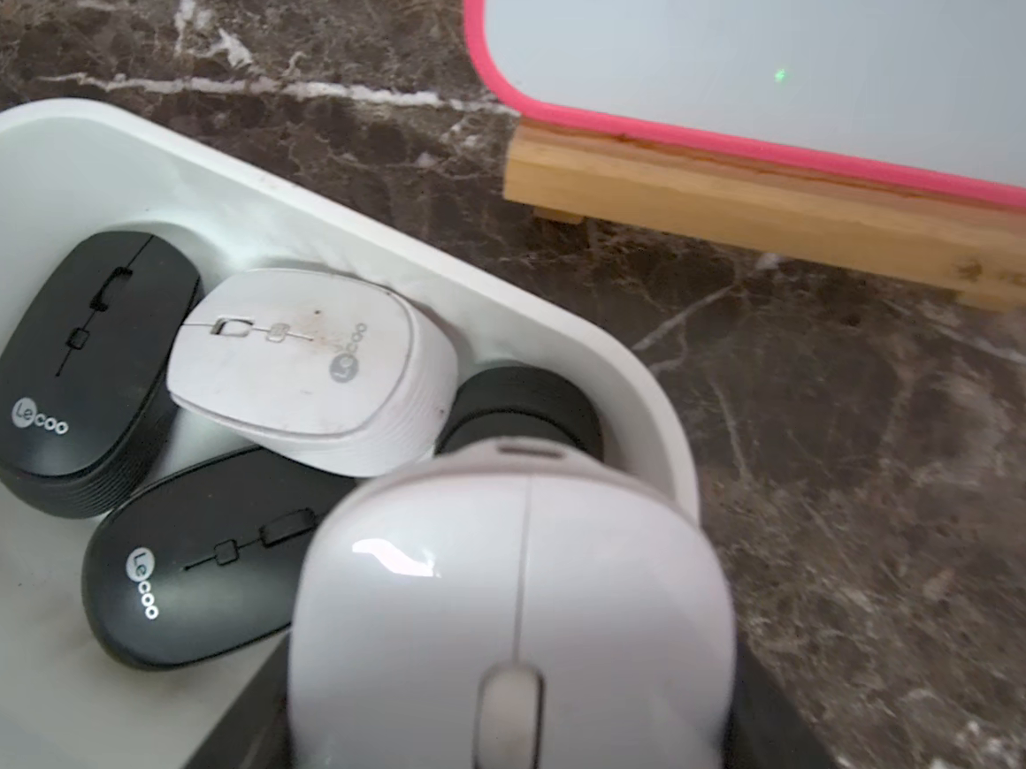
**Depth of the wooden stand from the viewer? Use cm.**
16.5 centimeters

**I'm about to grab the black mouse at pixel (76, 409). How wide is it? Use cm.**
6.1 centimeters

**Give me the depth of the black mouse at pixel (76, 409). Use cm.**
19.9 centimeters

